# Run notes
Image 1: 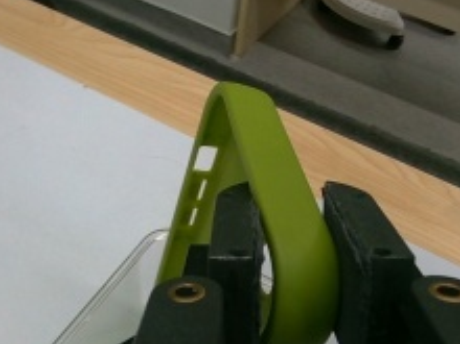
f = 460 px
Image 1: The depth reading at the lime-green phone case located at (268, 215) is 0.1 metres.
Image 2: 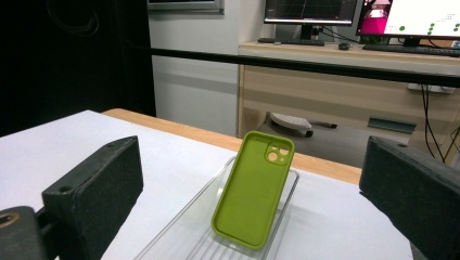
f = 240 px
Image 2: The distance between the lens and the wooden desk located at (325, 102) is 1.4 metres.
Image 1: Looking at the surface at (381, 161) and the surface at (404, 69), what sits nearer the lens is the surface at (381, 161).
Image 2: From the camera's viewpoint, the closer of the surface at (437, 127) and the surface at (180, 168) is the surface at (180, 168).
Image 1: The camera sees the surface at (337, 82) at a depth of 1.6 metres.
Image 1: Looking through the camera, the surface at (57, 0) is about 1.7 metres away.
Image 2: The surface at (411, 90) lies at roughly 1.2 metres from the camera.
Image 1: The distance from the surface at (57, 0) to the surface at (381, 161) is 1.6 metres.
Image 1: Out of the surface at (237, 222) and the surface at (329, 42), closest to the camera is the surface at (237, 222).
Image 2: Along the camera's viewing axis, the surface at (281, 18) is 1.7 metres out.
